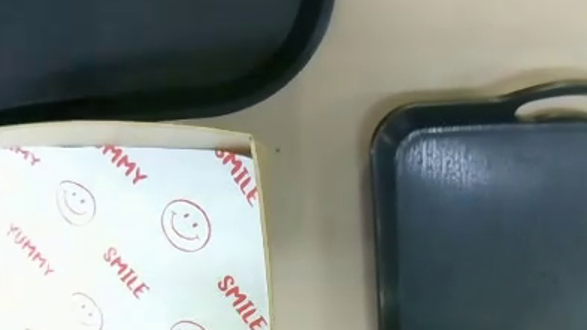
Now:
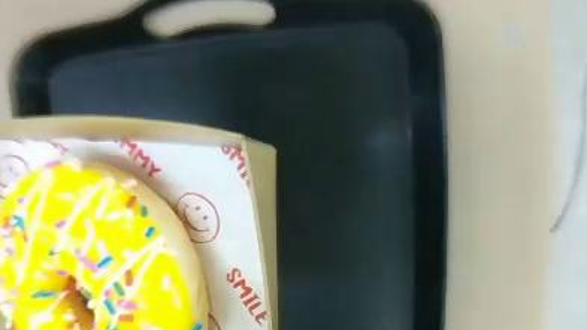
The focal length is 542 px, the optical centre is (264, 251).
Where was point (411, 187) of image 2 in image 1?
out of view
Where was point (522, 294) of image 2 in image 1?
out of view
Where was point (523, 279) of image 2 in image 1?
out of view
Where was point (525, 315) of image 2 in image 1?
out of view
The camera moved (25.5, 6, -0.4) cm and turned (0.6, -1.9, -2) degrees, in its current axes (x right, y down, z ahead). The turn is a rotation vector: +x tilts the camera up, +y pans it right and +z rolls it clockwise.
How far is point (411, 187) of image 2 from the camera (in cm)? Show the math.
In image 1: out of view, so can't triangulate
Estimated depth ≈ 34.3 cm
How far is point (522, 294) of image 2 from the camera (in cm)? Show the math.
In image 1: out of view, so can't triangulate
Estimated depth ≈ 35.9 cm
